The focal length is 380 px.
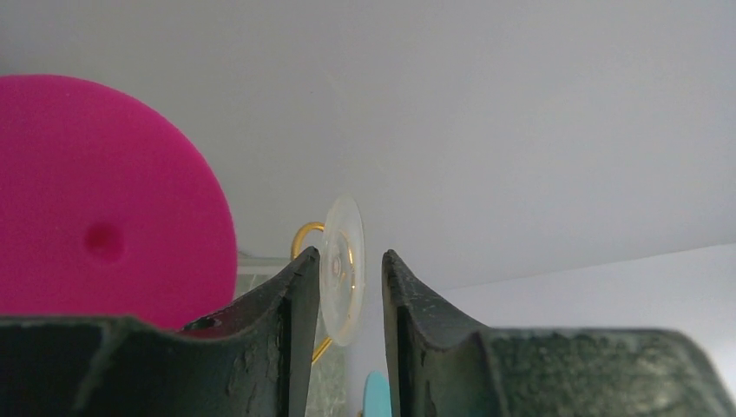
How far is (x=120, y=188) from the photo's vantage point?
8.8cm

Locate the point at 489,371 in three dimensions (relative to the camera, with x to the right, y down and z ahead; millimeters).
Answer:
(11, 14, 33)

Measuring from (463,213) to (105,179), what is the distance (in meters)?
0.517

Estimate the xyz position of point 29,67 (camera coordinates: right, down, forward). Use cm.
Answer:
(-28.2, -12.0, 30.9)

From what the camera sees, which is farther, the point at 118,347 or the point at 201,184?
the point at 201,184

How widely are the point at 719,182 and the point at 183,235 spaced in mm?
679

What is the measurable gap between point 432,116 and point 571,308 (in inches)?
23.60

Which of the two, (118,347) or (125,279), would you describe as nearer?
(118,347)

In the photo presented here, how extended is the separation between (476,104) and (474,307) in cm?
59.3

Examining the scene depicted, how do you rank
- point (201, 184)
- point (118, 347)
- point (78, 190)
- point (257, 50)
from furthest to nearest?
1. point (257, 50)
2. point (201, 184)
3. point (78, 190)
4. point (118, 347)

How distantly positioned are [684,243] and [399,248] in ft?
1.756

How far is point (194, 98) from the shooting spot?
0.348 meters

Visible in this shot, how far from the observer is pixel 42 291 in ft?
0.252

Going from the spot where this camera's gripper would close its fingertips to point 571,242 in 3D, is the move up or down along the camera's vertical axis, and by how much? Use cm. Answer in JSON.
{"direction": "down", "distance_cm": 4.0}

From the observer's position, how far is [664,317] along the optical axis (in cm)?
69.4

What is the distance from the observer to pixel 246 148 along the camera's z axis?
41.3 centimetres

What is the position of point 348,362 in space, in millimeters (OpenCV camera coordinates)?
(-43, 353, 870)

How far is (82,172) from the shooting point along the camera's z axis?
0.082 m

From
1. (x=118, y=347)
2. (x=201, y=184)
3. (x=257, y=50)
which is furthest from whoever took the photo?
(x=257, y=50)

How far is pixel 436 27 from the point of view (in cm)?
29.5

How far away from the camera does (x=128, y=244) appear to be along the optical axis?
0.089 meters

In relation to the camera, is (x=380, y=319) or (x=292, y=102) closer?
(x=292, y=102)

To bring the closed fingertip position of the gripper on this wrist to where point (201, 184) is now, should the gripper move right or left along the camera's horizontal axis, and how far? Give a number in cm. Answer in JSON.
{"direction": "left", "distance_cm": 3.9}

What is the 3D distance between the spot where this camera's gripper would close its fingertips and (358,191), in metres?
0.351

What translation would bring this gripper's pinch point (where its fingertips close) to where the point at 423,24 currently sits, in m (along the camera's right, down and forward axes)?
(0.050, -0.163, 0.143)

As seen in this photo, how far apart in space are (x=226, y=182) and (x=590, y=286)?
72.8 cm

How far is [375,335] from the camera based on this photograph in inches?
36.35
